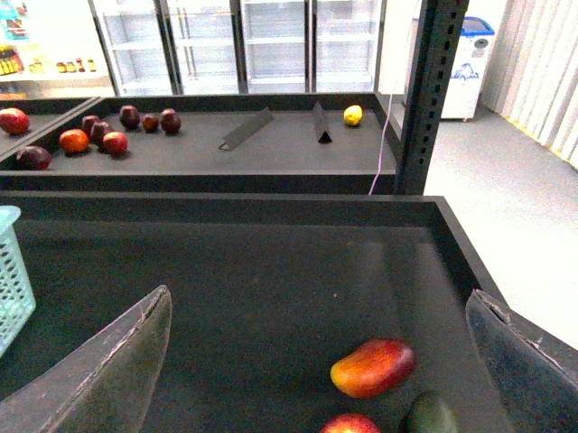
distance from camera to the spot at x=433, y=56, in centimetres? 64.6 centimetres
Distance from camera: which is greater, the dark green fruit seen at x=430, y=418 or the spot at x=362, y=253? the spot at x=362, y=253
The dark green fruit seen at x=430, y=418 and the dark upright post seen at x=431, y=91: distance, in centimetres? 55.7 centimetres
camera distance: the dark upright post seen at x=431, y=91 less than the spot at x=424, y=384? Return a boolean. false
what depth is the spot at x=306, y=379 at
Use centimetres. 50.7 centimetres
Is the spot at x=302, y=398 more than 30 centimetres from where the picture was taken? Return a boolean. true
